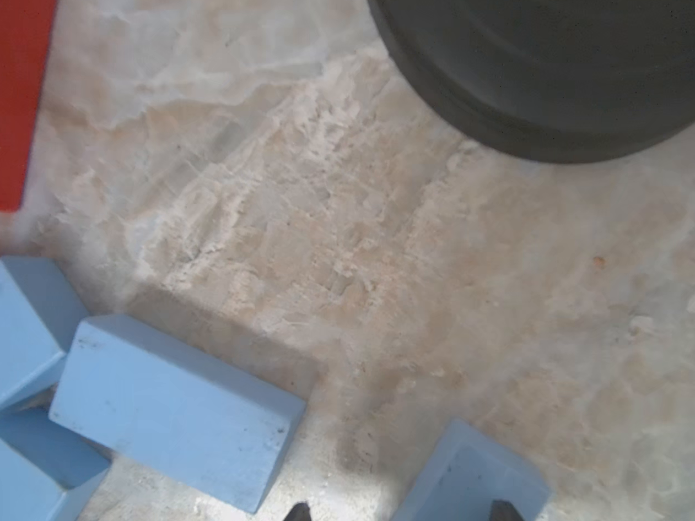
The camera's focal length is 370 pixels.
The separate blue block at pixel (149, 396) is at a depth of 4.0 inches.
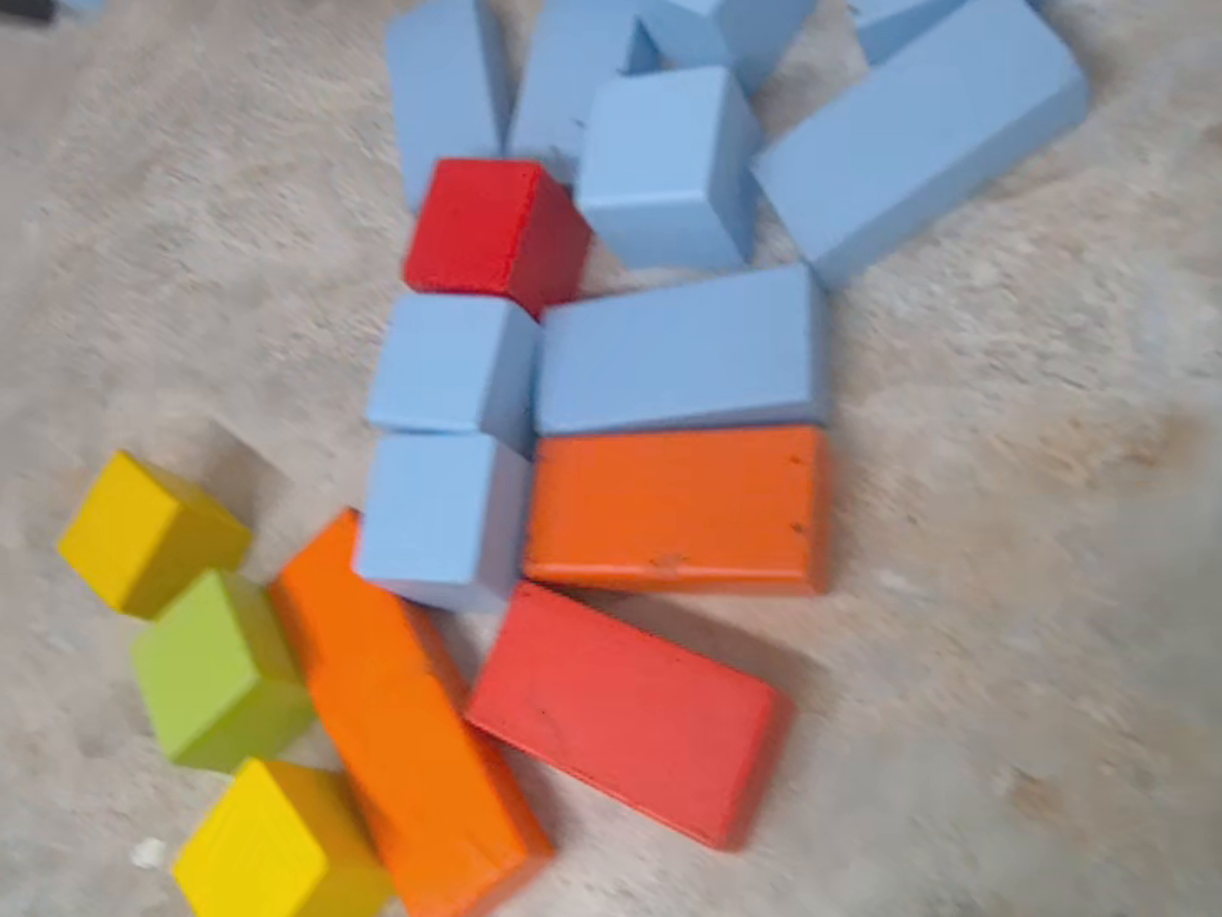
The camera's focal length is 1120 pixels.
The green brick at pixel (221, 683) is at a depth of 9.9 inches.
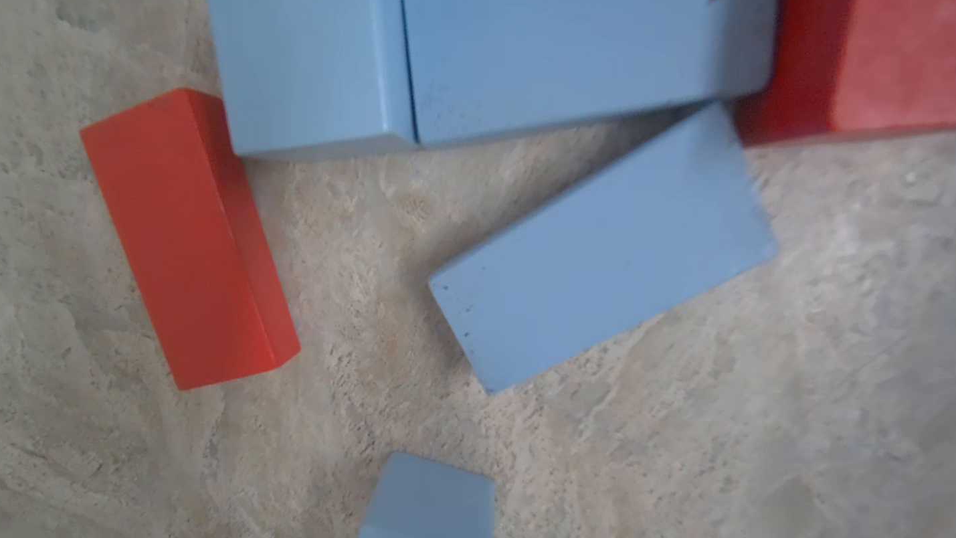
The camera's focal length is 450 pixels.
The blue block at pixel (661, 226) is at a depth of 3.3 inches.
